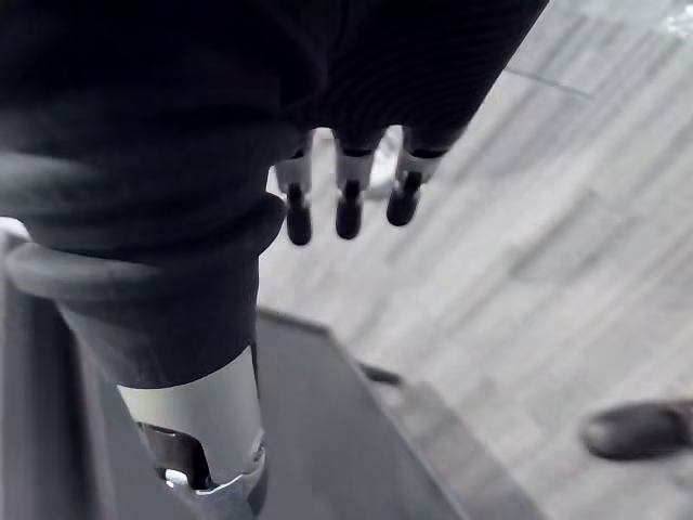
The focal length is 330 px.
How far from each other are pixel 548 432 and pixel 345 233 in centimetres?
54.7

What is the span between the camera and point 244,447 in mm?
84

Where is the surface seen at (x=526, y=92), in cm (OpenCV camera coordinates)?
(38.2, -36.4, 66.2)

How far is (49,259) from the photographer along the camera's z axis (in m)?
0.051

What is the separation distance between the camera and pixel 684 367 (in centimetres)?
43.3

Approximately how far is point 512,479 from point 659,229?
0.447 meters

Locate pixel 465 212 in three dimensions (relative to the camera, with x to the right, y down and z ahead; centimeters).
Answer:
(26.6, -12.5, 68.7)

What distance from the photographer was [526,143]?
2.100 feet

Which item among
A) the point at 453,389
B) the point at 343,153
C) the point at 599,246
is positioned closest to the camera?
the point at 343,153

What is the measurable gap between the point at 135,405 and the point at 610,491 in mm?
630

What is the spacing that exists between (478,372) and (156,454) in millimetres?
614

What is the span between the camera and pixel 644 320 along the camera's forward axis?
47.2cm

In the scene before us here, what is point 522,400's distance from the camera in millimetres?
540

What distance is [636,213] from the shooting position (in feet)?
1.665

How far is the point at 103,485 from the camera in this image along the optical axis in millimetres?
170

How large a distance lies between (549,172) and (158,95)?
712mm

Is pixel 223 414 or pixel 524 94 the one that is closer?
pixel 223 414

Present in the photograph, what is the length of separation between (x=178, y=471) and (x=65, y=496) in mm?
138

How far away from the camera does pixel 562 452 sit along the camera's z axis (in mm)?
491

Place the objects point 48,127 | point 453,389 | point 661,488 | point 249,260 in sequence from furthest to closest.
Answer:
point 453,389
point 661,488
point 249,260
point 48,127

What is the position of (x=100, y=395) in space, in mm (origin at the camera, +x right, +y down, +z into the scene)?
(-151, 78, 206)

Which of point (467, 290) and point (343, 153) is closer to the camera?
point (343, 153)

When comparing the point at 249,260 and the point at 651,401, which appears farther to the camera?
the point at 651,401
